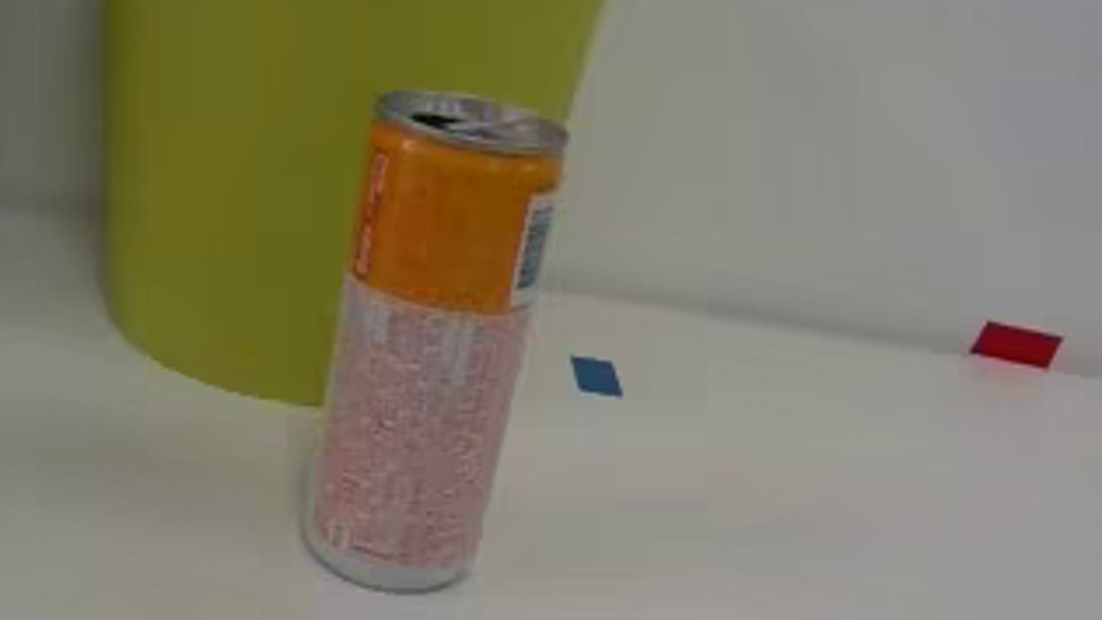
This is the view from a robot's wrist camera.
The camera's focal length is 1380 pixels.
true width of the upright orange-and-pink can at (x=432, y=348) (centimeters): 5.0
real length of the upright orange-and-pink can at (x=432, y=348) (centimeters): 14.0
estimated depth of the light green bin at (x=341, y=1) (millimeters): 430
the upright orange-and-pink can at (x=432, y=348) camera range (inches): 14.2
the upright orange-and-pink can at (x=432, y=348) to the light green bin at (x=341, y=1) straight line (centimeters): 13.6
